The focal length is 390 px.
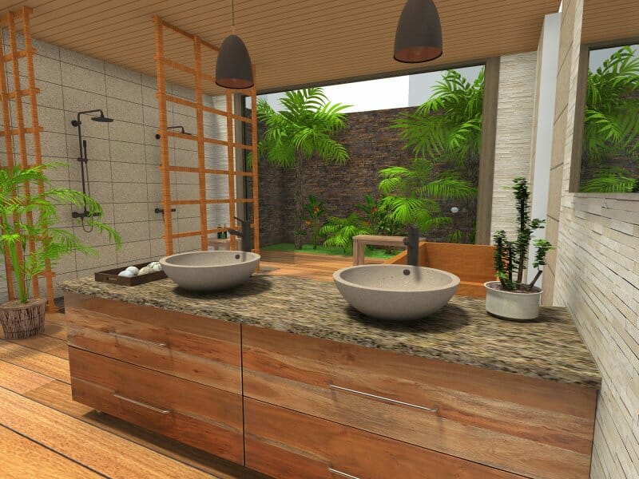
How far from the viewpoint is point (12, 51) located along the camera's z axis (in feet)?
10.5

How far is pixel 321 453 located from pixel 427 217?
508cm

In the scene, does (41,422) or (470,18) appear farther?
(470,18)

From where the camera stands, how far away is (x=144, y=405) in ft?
5.30

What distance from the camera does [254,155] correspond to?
14.5 ft

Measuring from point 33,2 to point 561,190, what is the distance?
384 centimetres

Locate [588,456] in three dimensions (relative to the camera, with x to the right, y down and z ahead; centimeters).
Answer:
(63, 51, 90)

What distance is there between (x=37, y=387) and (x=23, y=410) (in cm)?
26

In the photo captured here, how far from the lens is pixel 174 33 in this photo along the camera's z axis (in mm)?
3537

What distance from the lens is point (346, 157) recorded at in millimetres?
7344

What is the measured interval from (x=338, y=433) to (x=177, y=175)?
15.1ft

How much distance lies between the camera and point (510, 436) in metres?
0.97

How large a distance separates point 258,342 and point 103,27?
345 centimetres

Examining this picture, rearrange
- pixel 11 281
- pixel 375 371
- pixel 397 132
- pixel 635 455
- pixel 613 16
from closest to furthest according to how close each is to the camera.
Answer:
pixel 635 455 → pixel 613 16 → pixel 375 371 → pixel 11 281 → pixel 397 132

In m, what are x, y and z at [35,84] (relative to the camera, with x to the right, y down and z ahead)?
(-2.65, -1.45, 3.59)

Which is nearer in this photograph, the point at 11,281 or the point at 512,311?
the point at 512,311

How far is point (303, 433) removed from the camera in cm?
126

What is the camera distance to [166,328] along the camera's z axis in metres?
1.50

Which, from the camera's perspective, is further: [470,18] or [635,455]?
[470,18]

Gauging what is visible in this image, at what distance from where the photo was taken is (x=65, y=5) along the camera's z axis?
3.00m

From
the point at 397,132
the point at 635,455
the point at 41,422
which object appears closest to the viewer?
the point at 635,455

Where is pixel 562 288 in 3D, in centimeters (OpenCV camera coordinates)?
(97, 20, 153)

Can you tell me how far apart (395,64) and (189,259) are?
11.4 ft
